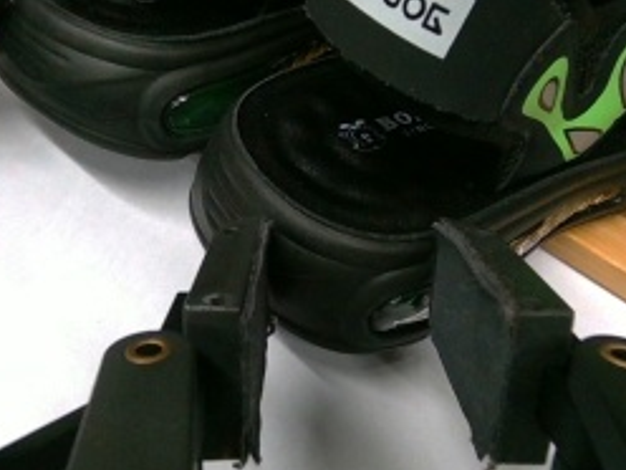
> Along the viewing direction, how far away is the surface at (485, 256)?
roughly 8.0 centimetres
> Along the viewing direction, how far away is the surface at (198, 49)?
roughly 13.2 centimetres
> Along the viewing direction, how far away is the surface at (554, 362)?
roughly 6.8 centimetres
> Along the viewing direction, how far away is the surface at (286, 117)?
roughly 11.0 centimetres
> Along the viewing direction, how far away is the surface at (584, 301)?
roughly 15.6 centimetres
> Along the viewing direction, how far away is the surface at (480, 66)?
roughly 10.0 centimetres
